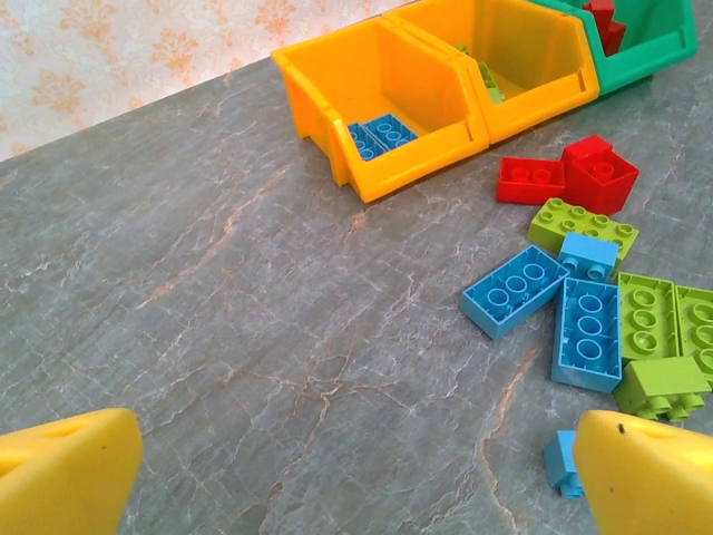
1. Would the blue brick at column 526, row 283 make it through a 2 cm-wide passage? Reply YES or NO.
NO
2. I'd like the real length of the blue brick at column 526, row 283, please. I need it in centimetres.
around 6.7 cm
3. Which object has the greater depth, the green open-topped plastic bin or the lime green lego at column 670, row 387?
the green open-topped plastic bin
